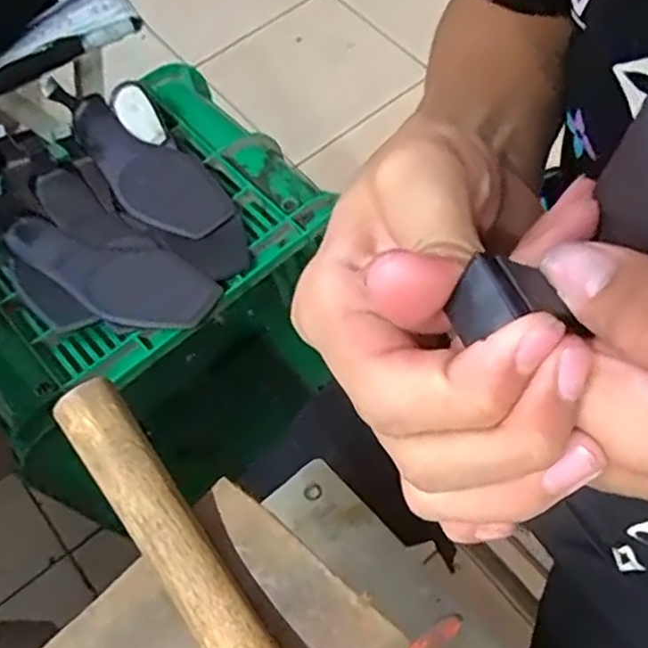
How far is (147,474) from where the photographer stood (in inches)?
12.16

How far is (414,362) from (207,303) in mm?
515

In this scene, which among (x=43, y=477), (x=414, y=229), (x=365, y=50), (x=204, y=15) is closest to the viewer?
(x=414, y=229)

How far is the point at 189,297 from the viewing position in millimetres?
644

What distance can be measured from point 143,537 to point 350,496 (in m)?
0.187

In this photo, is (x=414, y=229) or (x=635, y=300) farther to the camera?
(x=414, y=229)

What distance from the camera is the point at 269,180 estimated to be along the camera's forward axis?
0.728 m

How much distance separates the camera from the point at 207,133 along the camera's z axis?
787 mm

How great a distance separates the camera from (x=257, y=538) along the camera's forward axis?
0.299 metres

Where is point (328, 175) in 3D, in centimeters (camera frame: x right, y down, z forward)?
(1.5, -30.7, 145.2)

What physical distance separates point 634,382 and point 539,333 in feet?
0.082

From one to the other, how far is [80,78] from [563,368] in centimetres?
94.8

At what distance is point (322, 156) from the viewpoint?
1.481m

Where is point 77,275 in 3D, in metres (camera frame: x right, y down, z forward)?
(-0.229, -0.043, 0.675)

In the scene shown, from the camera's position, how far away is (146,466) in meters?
0.312

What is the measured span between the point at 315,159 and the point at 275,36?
1.137 feet

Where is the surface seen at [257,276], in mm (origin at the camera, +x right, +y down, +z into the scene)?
(-61, -43, 660)

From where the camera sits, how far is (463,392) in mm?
134

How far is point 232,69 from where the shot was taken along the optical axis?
5.333ft

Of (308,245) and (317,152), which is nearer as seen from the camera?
(308,245)

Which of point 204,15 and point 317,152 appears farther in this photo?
point 204,15

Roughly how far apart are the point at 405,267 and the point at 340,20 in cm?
169.8

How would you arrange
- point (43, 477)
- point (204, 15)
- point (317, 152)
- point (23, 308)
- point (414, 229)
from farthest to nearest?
point (204, 15), point (317, 152), point (23, 308), point (43, 477), point (414, 229)
